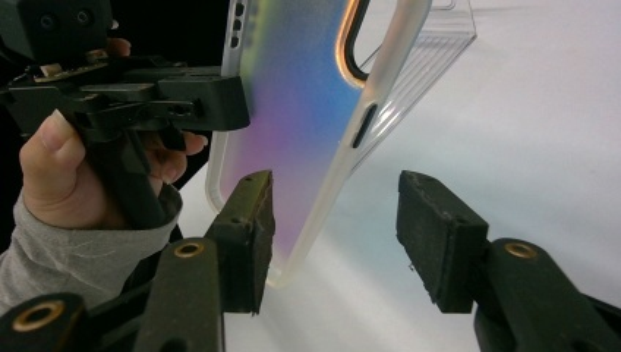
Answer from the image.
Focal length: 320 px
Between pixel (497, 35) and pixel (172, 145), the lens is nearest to pixel (172, 145).
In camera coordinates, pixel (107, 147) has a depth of 0.189 metres.
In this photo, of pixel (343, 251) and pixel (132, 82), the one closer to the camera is pixel (132, 82).
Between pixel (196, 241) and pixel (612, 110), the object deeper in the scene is pixel (612, 110).
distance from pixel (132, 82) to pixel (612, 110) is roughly 0.296 metres
